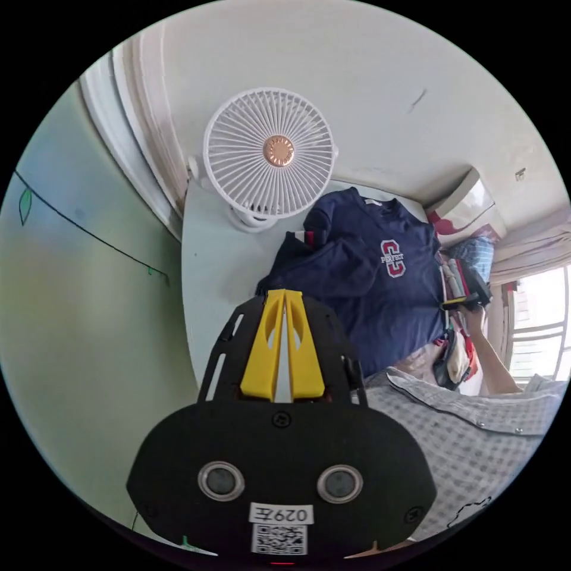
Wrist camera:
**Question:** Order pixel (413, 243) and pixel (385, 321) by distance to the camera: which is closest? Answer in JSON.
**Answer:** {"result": "pixel (385, 321)"}

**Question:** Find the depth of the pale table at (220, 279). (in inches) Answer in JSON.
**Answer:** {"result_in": 14.6}

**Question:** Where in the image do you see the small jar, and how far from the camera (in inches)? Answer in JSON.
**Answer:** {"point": null, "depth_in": null}

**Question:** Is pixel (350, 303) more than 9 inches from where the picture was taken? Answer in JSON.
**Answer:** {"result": true}

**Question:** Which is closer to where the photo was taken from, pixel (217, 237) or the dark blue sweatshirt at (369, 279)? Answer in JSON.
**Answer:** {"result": "pixel (217, 237)"}

